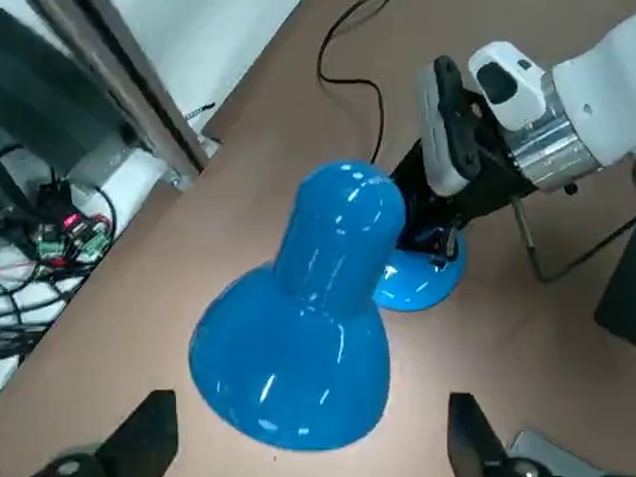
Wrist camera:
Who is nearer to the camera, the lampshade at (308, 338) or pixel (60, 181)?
the lampshade at (308, 338)
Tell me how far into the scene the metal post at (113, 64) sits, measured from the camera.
around 37.6 centimeters
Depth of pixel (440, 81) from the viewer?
around 35.1 centimeters
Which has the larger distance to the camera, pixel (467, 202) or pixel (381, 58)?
pixel (381, 58)
